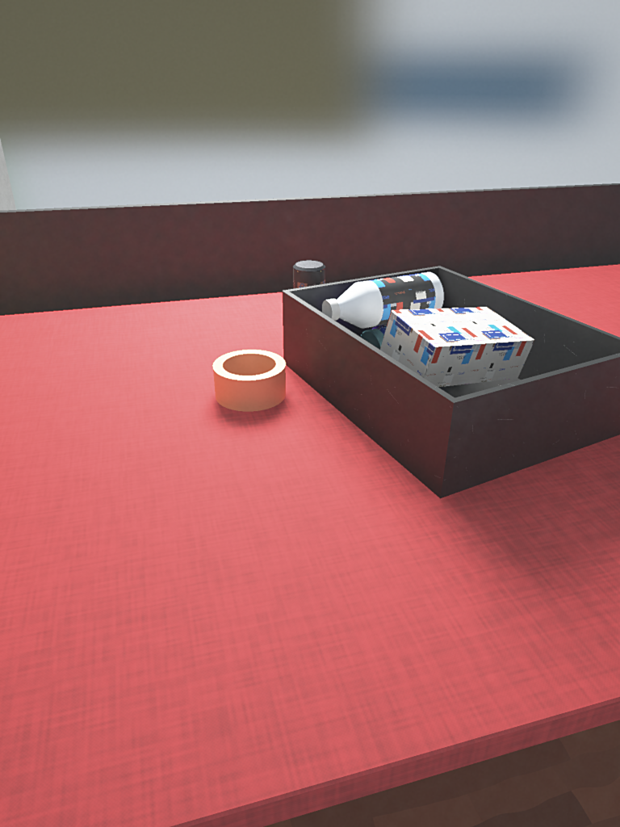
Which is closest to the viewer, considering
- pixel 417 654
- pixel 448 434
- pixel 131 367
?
pixel 417 654

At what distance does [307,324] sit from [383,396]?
198 mm

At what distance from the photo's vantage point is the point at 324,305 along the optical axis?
85.8 cm

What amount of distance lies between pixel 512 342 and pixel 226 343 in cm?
48.9

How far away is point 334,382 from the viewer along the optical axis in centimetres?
82.2

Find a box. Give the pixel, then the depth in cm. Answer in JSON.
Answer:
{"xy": [456, 345], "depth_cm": 71.2}

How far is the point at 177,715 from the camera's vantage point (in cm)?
43.6

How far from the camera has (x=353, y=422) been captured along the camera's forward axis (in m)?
0.799

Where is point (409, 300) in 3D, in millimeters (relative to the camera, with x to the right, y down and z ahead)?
(146, -164, 875)

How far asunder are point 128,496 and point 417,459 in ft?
1.068

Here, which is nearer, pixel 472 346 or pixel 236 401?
pixel 472 346

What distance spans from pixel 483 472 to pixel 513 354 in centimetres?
18.4

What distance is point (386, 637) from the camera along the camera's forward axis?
497 millimetres

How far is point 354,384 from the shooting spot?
773mm

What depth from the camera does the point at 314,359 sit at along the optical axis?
86.3cm

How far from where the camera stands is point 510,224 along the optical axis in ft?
4.696

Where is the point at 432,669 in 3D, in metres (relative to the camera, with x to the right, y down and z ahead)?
(0.096, 0.201, 0.470)

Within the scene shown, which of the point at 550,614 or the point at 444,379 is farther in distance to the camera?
the point at 444,379
